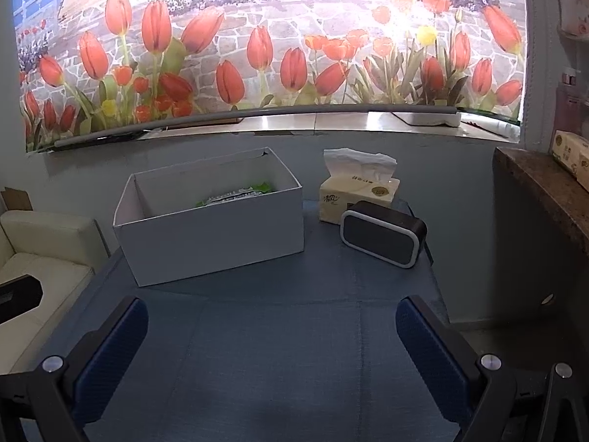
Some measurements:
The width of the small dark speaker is 8.0 cm.
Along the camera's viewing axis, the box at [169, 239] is 42.4 cm out.
